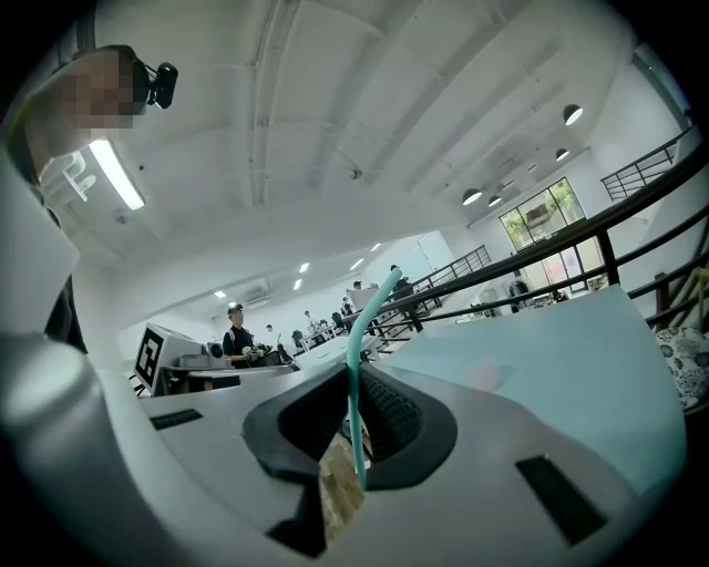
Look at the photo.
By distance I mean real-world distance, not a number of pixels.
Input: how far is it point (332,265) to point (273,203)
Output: 3.45 metres
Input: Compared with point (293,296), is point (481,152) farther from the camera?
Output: no
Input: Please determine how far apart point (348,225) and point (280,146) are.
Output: 2.01 metres
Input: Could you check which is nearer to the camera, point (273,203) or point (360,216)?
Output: point (273,203)
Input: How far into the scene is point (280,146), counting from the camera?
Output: 2.03 metres
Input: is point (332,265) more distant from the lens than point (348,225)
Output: yes
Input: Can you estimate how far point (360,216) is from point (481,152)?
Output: 4.28 metres
